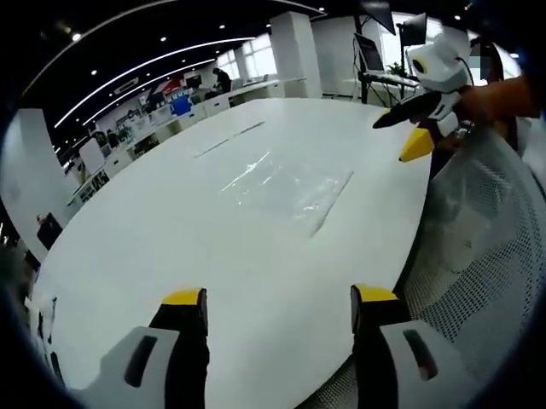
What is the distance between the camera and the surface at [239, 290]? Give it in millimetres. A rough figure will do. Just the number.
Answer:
191
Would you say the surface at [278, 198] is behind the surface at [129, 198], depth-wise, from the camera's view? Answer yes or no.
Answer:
No
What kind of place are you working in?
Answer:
It looks like a large open office with desks, windows and a dark ceiling with strip lights.
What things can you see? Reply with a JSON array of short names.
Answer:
["white table", "clear plastic bag", "yellow-tipped gripper fingers", "second gripper with yellow tips", "grey mesh", "desks", "monitors", "ceiling lights", "windows", "white pillar"]
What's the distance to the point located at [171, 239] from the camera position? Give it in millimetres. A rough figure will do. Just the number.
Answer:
273
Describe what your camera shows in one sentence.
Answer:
A fisheye view shows a clear plastic bag lying flat on a white surface, with yellow-tipped gripper fingers at the bottom, another yellow-tipped gripper at the right, and an office in the background.
